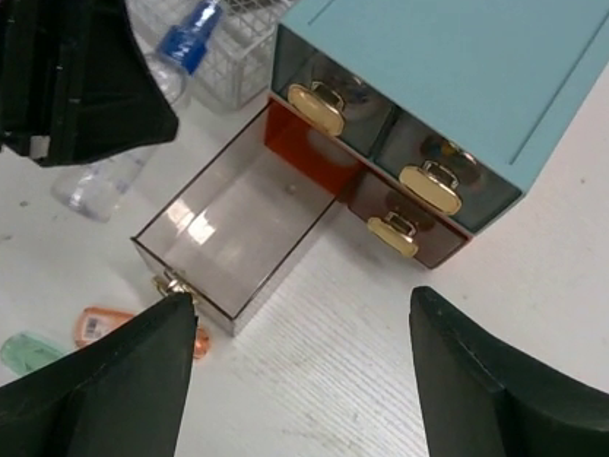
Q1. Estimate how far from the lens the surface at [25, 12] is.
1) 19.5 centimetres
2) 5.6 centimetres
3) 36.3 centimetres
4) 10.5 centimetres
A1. 1

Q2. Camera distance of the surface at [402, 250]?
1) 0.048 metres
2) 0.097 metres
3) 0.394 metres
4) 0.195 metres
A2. 3

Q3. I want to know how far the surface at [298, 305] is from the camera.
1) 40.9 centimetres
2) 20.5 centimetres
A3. 1

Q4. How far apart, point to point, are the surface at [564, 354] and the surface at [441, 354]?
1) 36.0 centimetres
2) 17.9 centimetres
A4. 1

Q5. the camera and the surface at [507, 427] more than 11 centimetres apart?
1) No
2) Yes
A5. 1

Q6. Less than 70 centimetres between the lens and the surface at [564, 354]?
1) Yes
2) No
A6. 1

